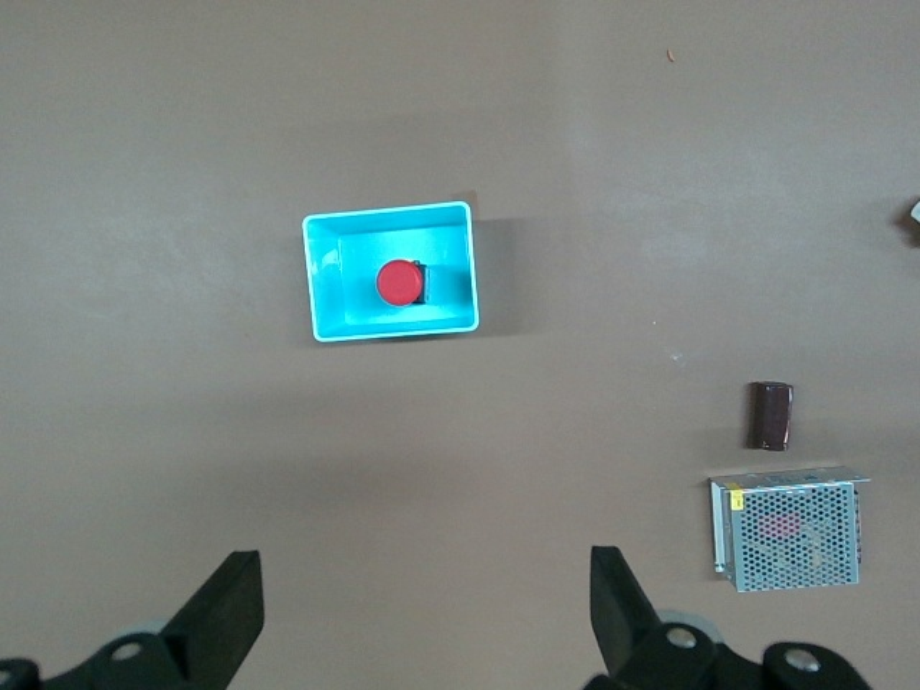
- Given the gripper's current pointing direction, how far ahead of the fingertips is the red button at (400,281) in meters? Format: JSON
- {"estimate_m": 0.309}
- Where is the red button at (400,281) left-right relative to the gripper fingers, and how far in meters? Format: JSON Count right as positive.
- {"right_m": -0.044}
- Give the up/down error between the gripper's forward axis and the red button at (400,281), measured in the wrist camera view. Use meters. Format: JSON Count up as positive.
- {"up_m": 0.094}
